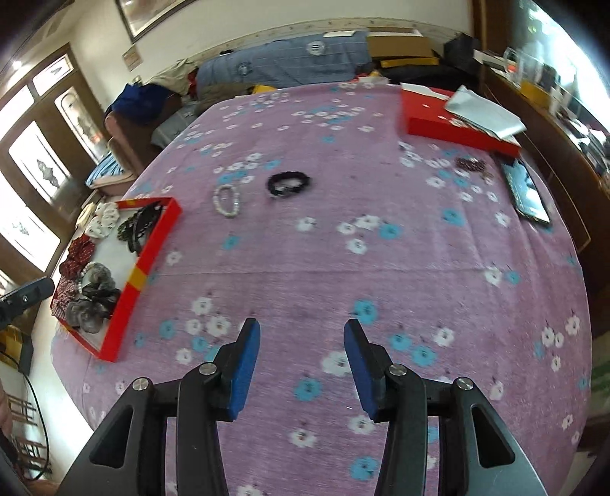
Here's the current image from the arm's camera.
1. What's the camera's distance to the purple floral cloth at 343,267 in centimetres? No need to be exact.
About 23cm
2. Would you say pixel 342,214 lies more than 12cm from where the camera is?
Yes
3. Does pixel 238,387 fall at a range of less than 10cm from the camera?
Yes
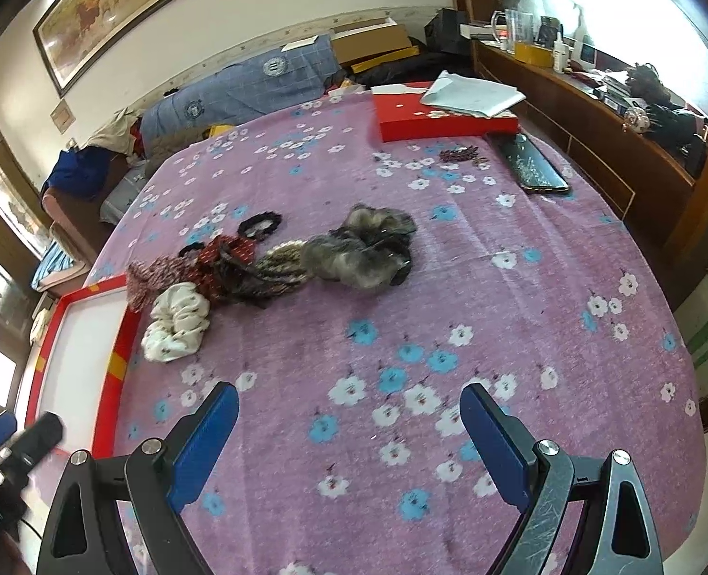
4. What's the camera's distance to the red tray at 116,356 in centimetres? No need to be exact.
About 25cm
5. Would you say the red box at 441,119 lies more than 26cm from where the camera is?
Yes
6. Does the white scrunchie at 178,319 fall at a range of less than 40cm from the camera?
Yes
